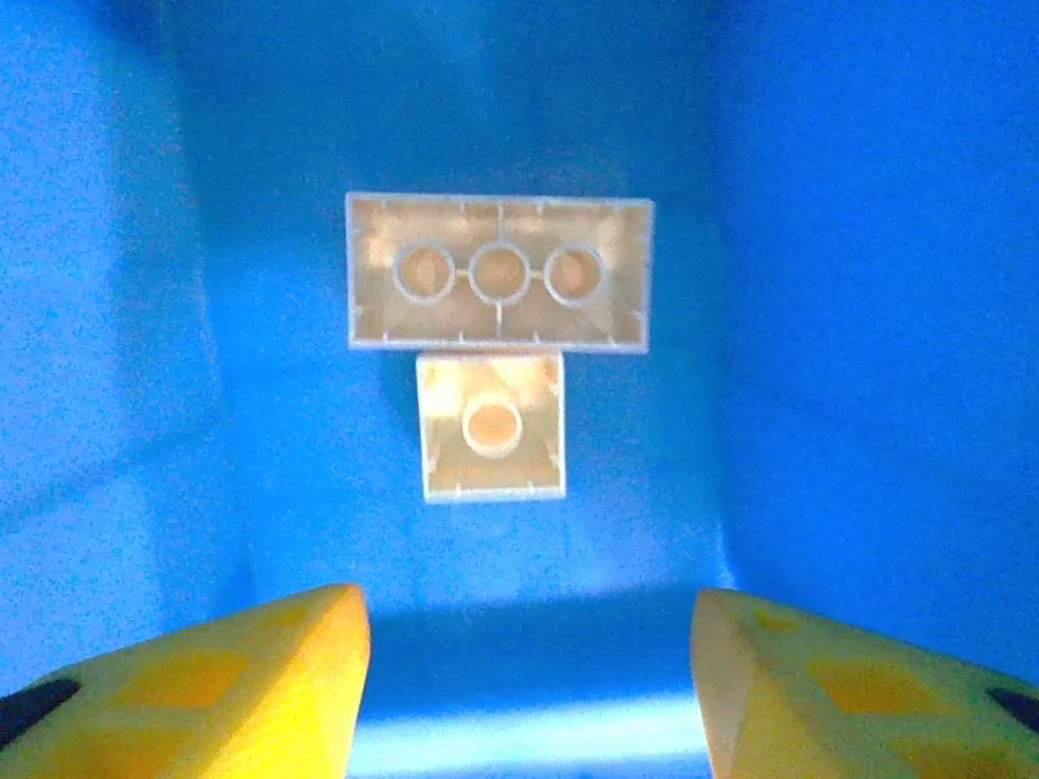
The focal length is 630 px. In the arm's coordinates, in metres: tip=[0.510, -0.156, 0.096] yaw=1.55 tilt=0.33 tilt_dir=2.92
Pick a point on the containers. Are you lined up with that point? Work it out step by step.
Containers: pixel (861, 325)
Where the gripper would land: (514, 510)
Error right in the picture ≈ 0.053 m
Error up in the picture ≈ 0.043 m
Picture right, in the arm's axes = (cos(yaw), sin(yaw)) = (cos(1.55), sin(1.55)) = (0.021, 1.000)
Picture up, in the arm's axes = (-sin(yaw), cos(yaw)) = (-1.000, 0.021)
Move = error right × picture right + error up × picture up = 0.053 × (0.021, 1.000) + 0.043 × (-1.000, 0.021) = (-0.042, 0.054) m
Goal = tip + move = (0.510, -0.156) + (-0.042, 0.054) = (0.468, -0.102) m
Distance to move = √((-0.042)² + 0.054²) = 0.068 m
Lined up (within 0.02 m)? 0.068 ≥ 0.02, so no
